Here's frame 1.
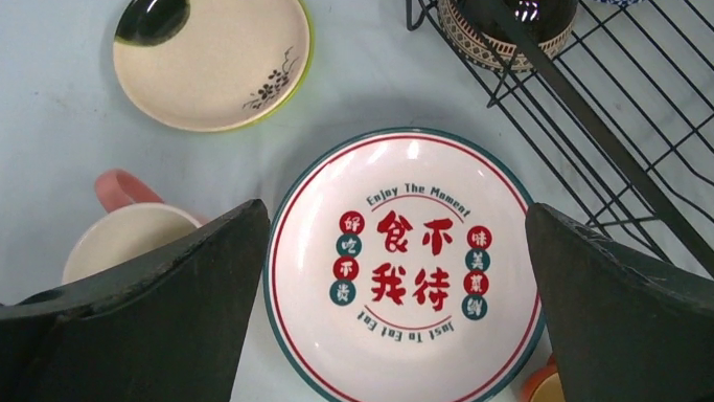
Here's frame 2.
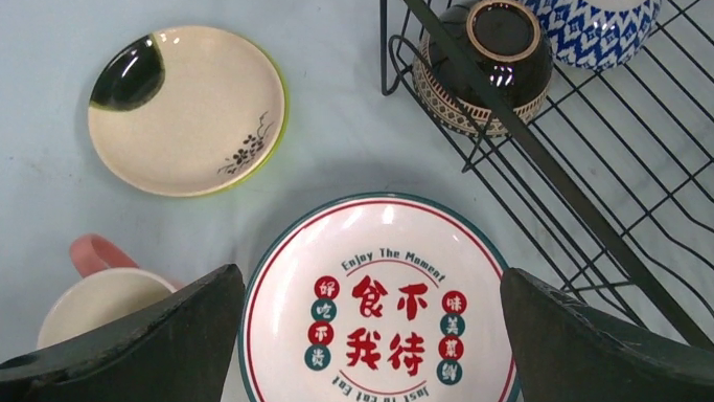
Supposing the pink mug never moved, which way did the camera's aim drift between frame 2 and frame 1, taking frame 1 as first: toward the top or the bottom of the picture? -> the top
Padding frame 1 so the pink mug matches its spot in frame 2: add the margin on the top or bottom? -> top
